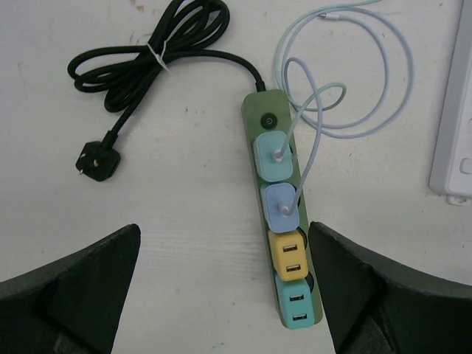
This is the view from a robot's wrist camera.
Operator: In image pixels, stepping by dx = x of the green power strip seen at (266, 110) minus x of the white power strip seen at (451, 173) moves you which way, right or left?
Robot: Left
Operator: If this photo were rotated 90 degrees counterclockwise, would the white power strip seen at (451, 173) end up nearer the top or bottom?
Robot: Top
